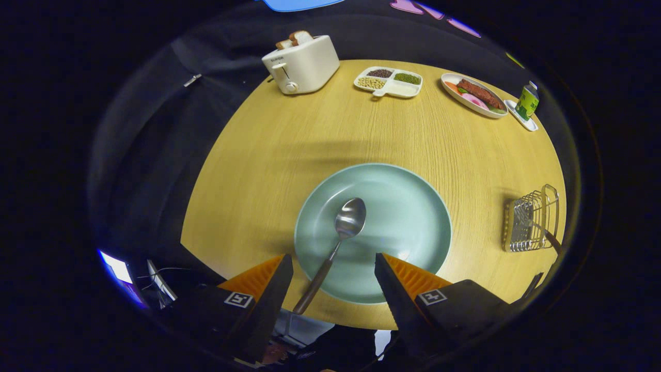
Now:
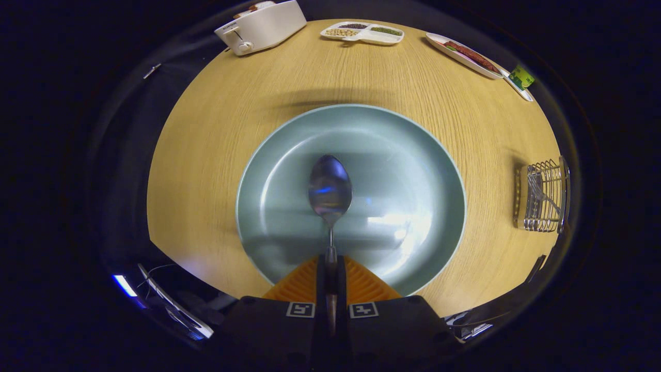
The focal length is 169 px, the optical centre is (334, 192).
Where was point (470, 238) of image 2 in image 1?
[459, 261]
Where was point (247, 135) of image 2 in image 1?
[298, 174]
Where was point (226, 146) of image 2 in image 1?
[279, 179]
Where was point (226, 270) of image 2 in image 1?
hidden
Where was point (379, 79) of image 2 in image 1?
[399, 138]
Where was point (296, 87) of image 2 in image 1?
[337, 140]
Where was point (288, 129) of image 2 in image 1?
[333, 177]
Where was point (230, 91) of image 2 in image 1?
[281, 131]
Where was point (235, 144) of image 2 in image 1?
[288, 180]
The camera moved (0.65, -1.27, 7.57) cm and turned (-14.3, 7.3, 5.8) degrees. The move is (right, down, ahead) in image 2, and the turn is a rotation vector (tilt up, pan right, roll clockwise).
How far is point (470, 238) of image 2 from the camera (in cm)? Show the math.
In image 1: (459, 261)
Lens distortion: too large to triangulate
Depth ≈ 14.0 cm
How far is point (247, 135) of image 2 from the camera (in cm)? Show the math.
In image 1: (298, 174)
Lens distortion: too large to triangulate
Depth ≈ 18.7 cm
